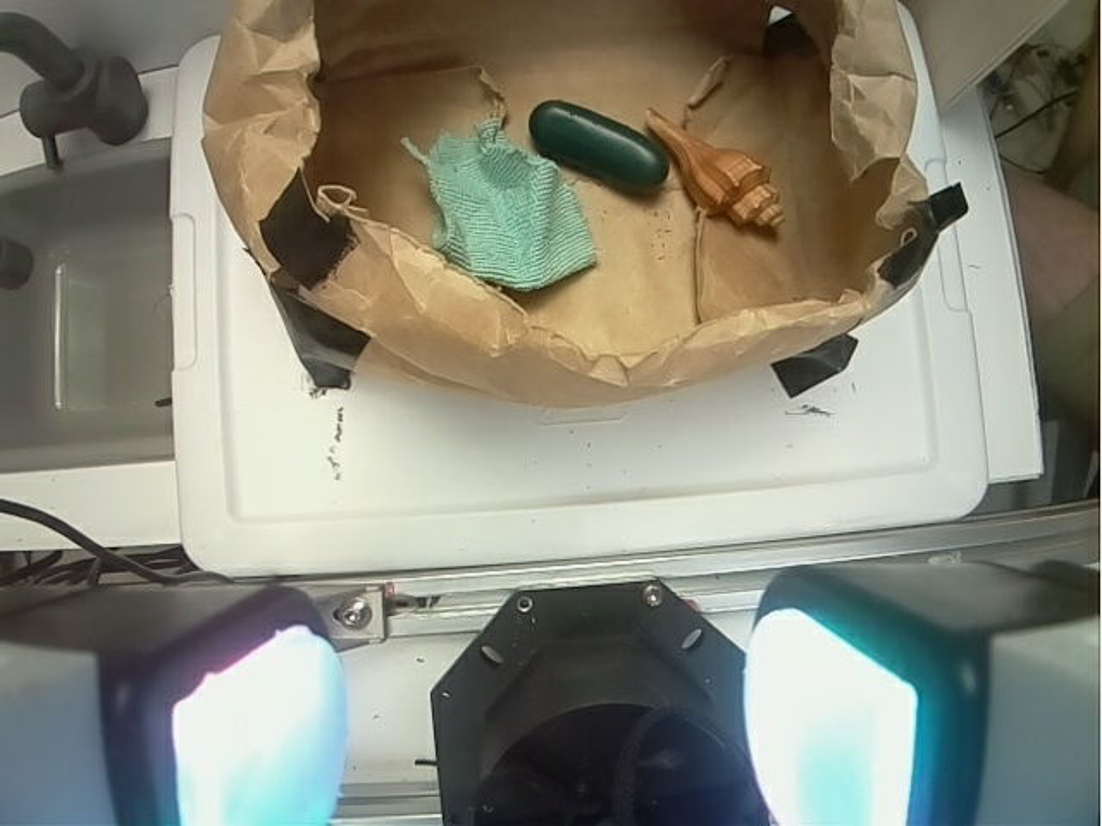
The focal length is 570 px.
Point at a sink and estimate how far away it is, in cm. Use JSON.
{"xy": [85, 326], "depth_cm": 36.8}
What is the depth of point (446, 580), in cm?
27.8
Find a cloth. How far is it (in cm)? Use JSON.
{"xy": [513, 212], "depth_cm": 26.5}
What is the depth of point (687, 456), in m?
0.281
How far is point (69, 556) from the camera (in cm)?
28.8
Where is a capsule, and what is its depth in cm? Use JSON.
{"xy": [598, 145], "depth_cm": 27.3}
